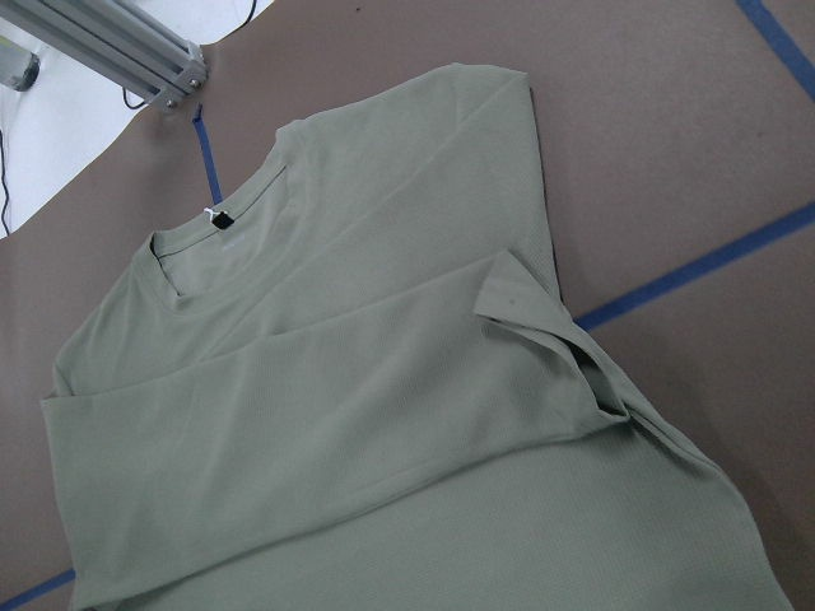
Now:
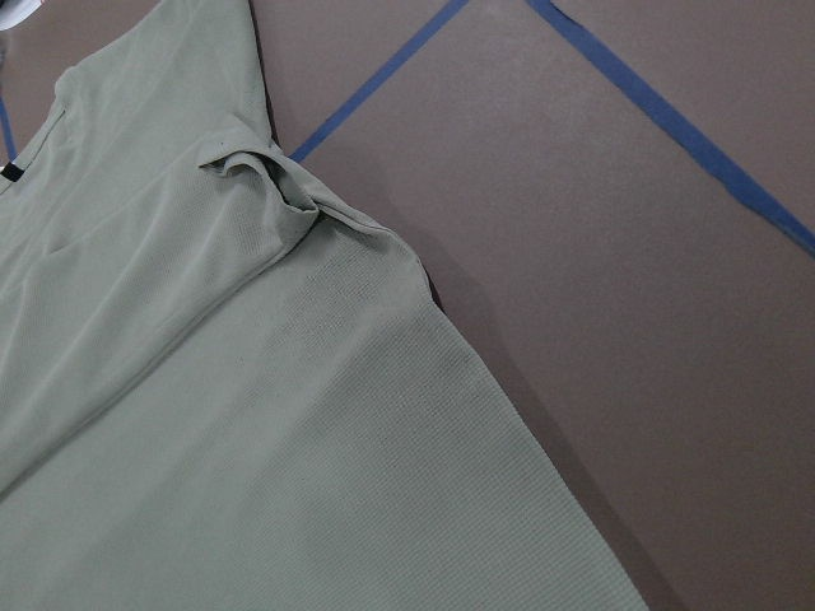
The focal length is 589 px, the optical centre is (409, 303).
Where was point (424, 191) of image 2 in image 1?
[756, 427]
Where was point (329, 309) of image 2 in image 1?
[622, 520]
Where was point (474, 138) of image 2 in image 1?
out of view
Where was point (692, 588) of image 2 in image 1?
out of view
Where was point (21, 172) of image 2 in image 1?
[230, 221]
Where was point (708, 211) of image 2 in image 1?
out of view
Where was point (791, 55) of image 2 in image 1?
out of view
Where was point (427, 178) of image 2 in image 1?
[760, 413]
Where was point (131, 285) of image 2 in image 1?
[375, 406]
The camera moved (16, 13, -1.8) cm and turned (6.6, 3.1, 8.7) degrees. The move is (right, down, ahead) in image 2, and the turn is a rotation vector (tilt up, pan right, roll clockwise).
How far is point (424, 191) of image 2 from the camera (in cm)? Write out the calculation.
Match in image 1: (756, 427)
Lens distortion: small
Corrected for the turn = (756, 427) rotated by (-6.6, -3.1, -8.7) degrees = (742, 443)
Shift in x = 742 − 424 = 318 px
Pixels from centre = 742 − 409 = 333 px
Depth = (focal length × move right − pixels from centre × move ahead) / shift = (589 × 16 − 333 × (-1.8)) / 318 = (9424 − (-599.4)) / 318 = 10023.4 / 318 = 31.5 cm
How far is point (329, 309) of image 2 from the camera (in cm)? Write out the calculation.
Match in image 1: (622, 520)
Lens distortion: small
Corrected for the turn = (622, 520) rotated by (-6.6, -3.1, -8.7) degrees = (632, 561)
Shift in x = 632 − 329 = 303 px
Pixels from centre = 632 − 409 = 223 px
Depth = (focal length × move right − pixels from centre × move ahead) / shift = (589 × 16 − 223 × (-1.8)) / 303 = (9424 − (-401.4)) / 303 = 9825.4 / 303 = 32.4 cm
